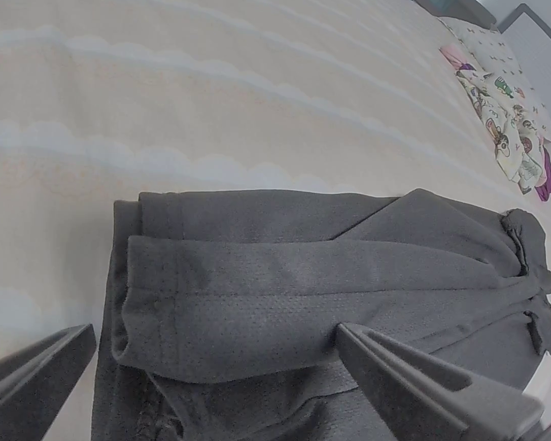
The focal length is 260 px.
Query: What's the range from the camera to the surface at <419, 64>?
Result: 15 inches
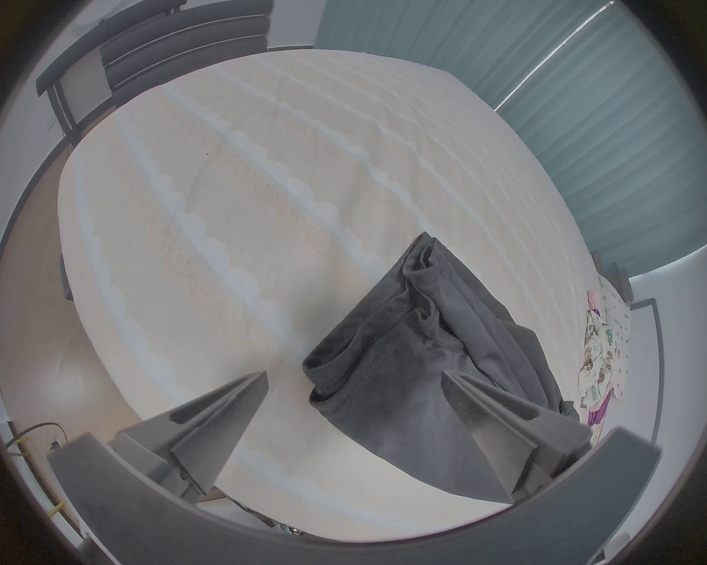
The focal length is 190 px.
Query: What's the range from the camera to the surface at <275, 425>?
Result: 4 inches
